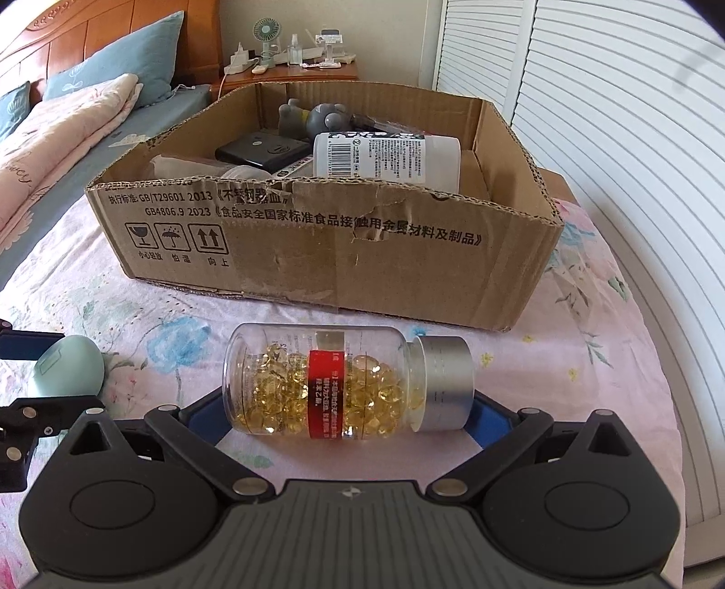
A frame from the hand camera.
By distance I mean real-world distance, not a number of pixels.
distance from point (92, 403) to point (322, 355) is roughly 13 cm
Point (322, 355) appears at a camera distance of 12 cm.
Point (332, 61) is at a depth of 95 cm.
Relative to point (324, 150), point (280, 141) is further back by 7 cm.
Measured from the camera, point (92, 403) is 13 cm away.
Comparing how far point (342, 345) and point (635, 234) are from the camera, the nearer is point (342, 345).
distance from point (342, 345) to point (635, 234) is roughly 40 cm
